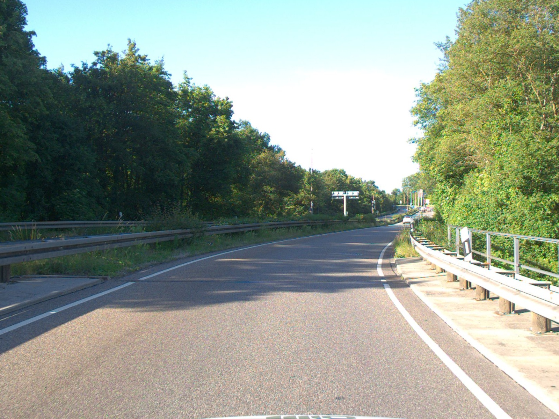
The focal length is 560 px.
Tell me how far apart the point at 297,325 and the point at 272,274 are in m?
5.79

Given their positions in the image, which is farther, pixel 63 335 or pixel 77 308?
pixel 77 308

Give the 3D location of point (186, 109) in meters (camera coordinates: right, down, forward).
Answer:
(-8.20, -8.44, 49.86)

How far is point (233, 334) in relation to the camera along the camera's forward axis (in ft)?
22.4

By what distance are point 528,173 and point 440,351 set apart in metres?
10.9

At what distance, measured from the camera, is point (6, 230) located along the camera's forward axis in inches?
896

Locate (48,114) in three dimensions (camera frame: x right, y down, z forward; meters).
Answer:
(-12.26, -4.81, 29.89)

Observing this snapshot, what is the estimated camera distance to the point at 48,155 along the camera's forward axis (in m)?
29.7

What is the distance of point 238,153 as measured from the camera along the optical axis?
49.7 m

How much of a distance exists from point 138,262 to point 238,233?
12.5 meters

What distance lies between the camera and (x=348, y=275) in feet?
45.5

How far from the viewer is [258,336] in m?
6.90

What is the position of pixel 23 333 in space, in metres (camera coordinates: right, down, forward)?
(-2.92, 1.35, 6.45)

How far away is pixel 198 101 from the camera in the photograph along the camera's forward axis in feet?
168

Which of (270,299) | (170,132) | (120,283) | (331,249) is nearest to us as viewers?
(270,299)

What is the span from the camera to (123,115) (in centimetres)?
3547

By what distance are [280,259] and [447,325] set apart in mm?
9896

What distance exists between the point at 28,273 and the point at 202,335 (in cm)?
581

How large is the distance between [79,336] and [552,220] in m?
14.0

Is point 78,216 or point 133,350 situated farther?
point 78,216

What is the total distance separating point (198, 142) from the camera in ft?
165

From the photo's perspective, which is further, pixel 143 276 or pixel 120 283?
pixel 143 276

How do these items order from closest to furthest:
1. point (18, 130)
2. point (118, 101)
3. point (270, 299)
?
1. point (270, 299)
2. point (18, 130)
3. point (118, 101)
